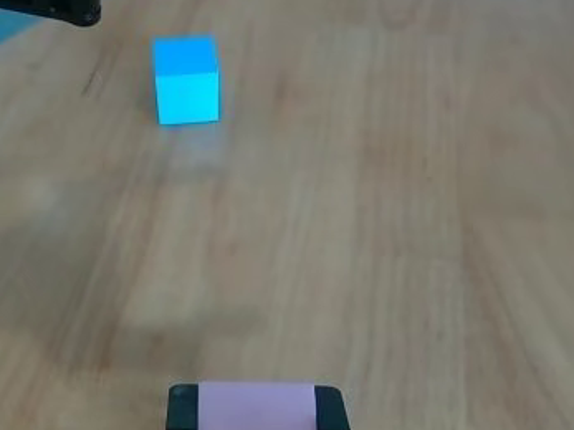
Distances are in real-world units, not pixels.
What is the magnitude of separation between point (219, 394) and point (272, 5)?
0.298 metres

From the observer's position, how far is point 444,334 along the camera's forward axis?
260 mm

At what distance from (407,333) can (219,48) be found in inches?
7.88

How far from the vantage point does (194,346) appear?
0.247m

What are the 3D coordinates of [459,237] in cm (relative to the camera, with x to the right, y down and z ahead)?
(7.4, 1.0, 29.4)

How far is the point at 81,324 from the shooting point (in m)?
0.249

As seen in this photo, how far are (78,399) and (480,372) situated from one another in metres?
0.149

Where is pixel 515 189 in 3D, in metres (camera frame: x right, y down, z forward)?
(0.104, -0.012, 0.316)

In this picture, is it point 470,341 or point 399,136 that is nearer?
point 470,341

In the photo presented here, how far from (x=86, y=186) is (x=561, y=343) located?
0.211m

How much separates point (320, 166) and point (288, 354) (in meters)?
0.103

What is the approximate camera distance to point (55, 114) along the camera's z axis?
0.328 m

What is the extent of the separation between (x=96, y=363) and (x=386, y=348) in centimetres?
11.0

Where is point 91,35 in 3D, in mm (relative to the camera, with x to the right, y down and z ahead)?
(-114, -105, 374)

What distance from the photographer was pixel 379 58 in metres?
0.376

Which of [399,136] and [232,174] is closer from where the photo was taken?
[232,174]

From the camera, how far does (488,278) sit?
0.280 m

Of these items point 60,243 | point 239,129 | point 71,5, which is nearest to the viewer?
point 71,5

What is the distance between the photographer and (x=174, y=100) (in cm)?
31.7

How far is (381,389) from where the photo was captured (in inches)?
9.56

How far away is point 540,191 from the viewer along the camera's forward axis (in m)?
0.316

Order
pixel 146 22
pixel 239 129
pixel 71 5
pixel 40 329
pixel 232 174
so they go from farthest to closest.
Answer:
pixel 146 22 > pixel 239 129 > pixel 232 174 > pixel 40 329 > pixel 71 5
